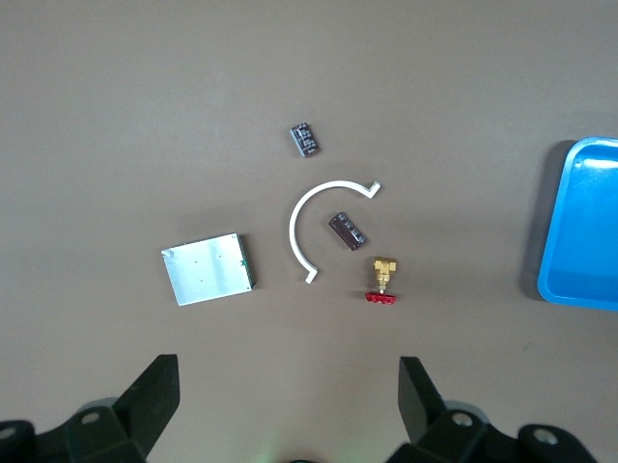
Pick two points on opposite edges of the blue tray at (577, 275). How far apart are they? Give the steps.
Actual span ≈ 25.6 cm
Edge pixels: (577, 143), (577, 305)
Span in the image = 305 - 143 = 162 px
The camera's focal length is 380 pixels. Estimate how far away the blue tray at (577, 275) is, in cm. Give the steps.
Distance from the camera = focal length * actual span / span in the image = 380 * 25.6 / 162 = 60.0 cm
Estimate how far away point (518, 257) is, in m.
0.620
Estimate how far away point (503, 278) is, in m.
0.628
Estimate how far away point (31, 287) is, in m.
0.672
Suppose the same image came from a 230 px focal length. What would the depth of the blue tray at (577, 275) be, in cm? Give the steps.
Distance from the camera = focal length * actual span / span in the image = 230 * 25.6 / 162 = 36.3 cm
